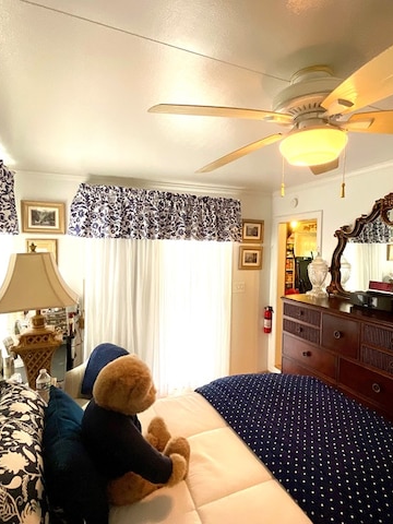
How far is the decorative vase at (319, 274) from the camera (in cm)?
282.2
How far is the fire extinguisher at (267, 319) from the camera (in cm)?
369.1
